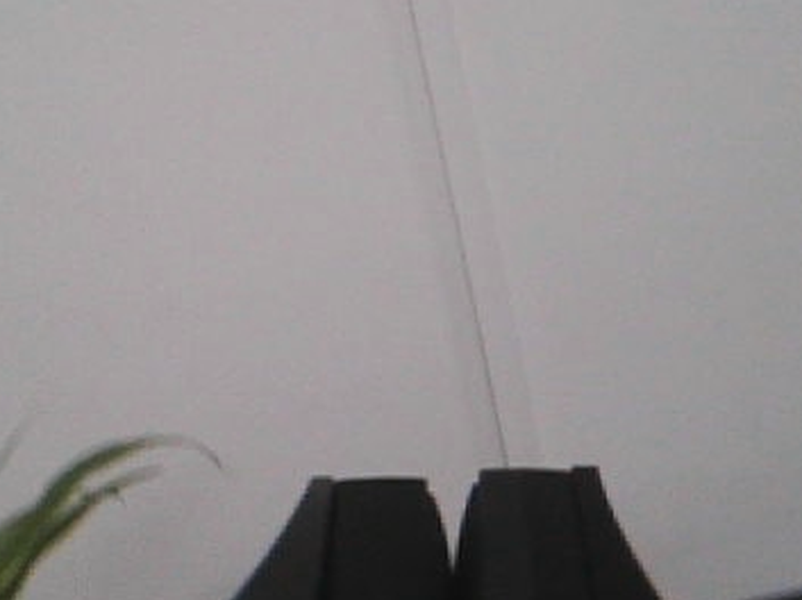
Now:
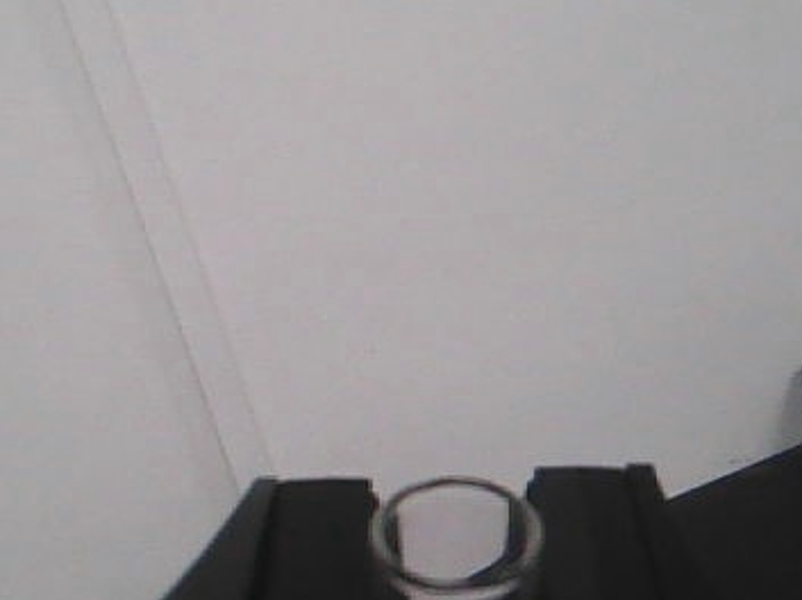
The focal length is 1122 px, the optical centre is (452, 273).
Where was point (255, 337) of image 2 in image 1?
[544, 345]
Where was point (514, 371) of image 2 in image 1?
[778, 412]
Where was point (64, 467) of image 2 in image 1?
[370, 435]
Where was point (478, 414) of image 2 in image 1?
[738, 448]
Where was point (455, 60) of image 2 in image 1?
[754, 115]
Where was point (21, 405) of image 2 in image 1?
[343, 376]
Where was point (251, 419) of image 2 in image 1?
[531, 418]
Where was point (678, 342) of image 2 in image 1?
out of view
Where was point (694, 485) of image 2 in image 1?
out of view
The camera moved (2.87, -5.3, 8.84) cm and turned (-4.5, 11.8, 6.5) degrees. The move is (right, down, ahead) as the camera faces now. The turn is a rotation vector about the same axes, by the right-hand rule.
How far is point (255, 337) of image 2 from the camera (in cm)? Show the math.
In image 1: (544, 345)
Lens distortion: small
Corrected for the turn = (544, 345) rotated by (4.5, -11.8, -6.5) degrees = (315, 259)
Shift in y = 259 - 337 = -78 px
Pixels from centre = 259 - 273 = -14 px
Depth = (focal length · move down - pixels from centre · move ahead) / shift = (1122 · (-5.3) - (-14) · 8.84) / (-78) = (-5946.6 - (-123.76)) / (-78) = -5822.84 / (-78) = 74.7 cm
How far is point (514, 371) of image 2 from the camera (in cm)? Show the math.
In image 1: (778, 412)
Lens distortion: small
Corrected for the turn = (778, 412) rotated by (4.5, -11.8, -6.5) degrees = (546, 296)
Shift in y = 296 - 371 = -75 px
Pixels from centre = 296 - 273 = 23 px
Depth = (focal length · move down - pixels from centre · move ahead) / shift = (1122 · (-5.3) - 23 · 8.84) / (-75) = (-5946.6 - 203.32) / (-75) = -6149.92 / (-75) = 82.0 cm
